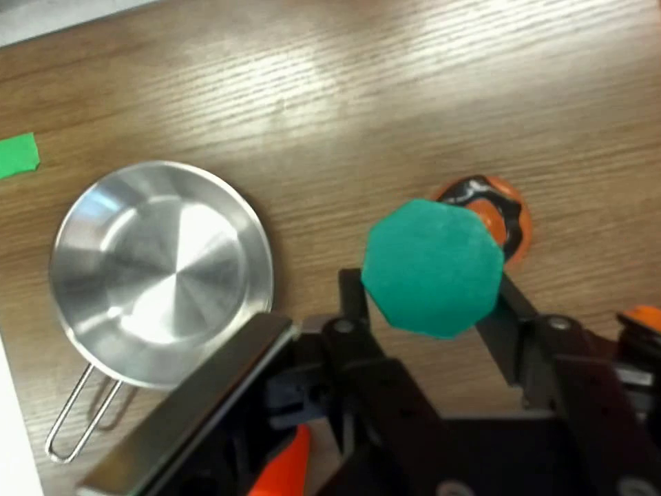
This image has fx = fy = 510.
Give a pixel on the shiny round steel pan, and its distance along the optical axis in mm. [164, 275], 324 millimetres
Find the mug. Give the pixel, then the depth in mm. I can't see the mug here.
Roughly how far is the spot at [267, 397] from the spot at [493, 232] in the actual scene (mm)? Somewhere around 198 millimetres.
